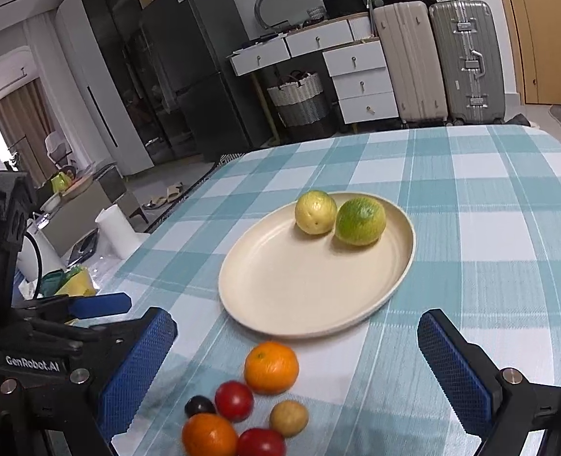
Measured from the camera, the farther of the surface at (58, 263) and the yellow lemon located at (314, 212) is the surface at (58, 263).
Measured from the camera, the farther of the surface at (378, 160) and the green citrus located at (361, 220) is the surface at (378, 160).
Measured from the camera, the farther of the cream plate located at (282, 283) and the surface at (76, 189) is the surface at (76, 189).
